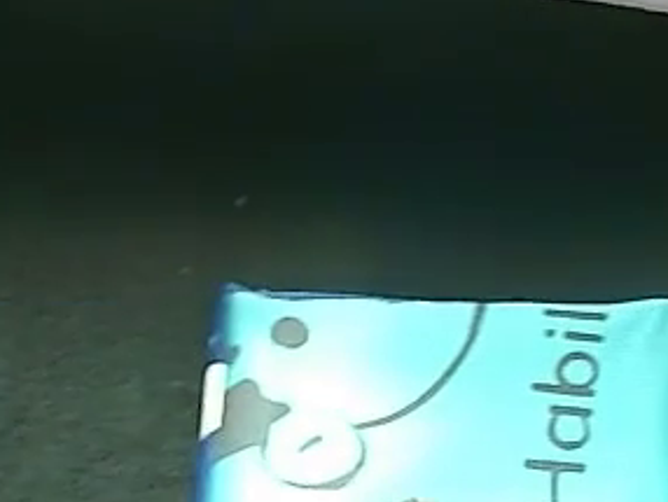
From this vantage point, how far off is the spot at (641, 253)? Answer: It's roughly 372 millimeters from the lens.
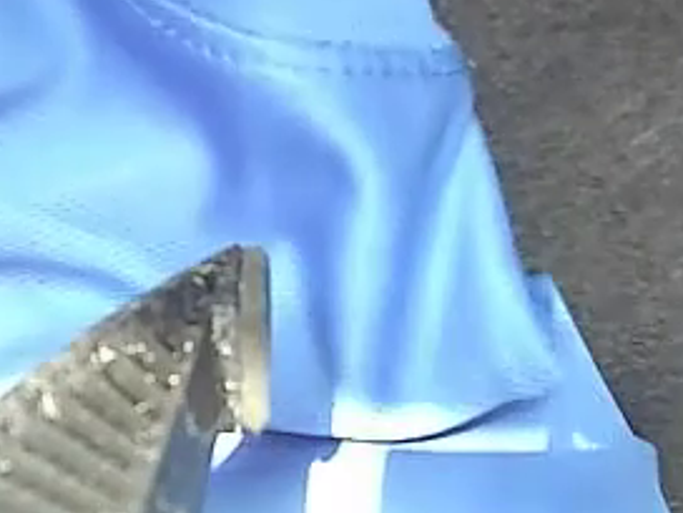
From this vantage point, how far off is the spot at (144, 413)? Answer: It's roughly 108 millimeters from the lens.
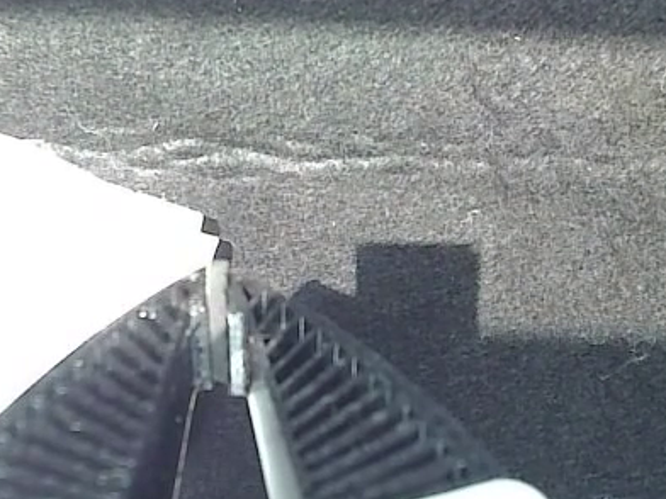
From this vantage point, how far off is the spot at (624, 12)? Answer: It's roughly 206 millimeters from the lens.
